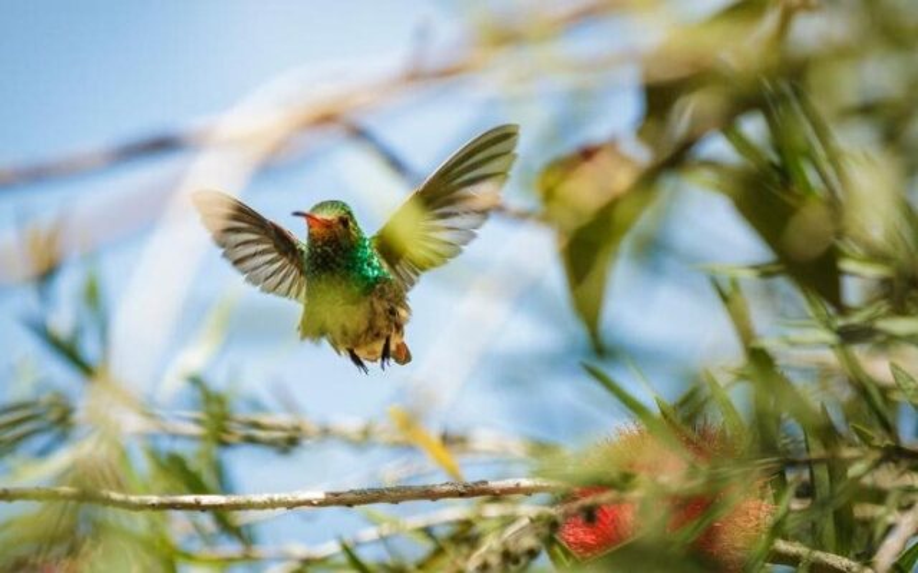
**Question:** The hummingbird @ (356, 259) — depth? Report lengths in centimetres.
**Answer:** 50.4

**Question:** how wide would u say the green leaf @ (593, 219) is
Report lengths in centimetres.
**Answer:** 2.2

